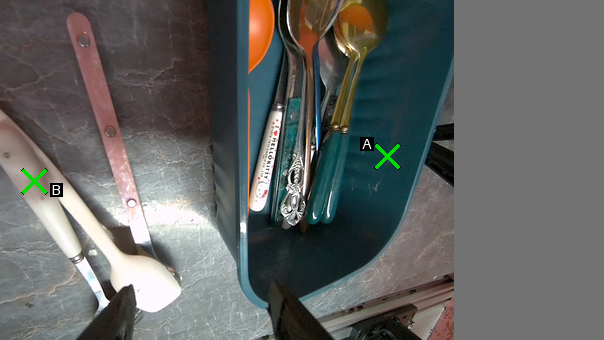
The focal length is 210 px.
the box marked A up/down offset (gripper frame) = 2.5 cm up
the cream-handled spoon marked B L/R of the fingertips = left
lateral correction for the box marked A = 15.8 cm right
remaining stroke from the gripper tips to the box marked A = 10.2 cm
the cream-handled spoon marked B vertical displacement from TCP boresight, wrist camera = 3.5 cm up
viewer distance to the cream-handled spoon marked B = 11.5 cm
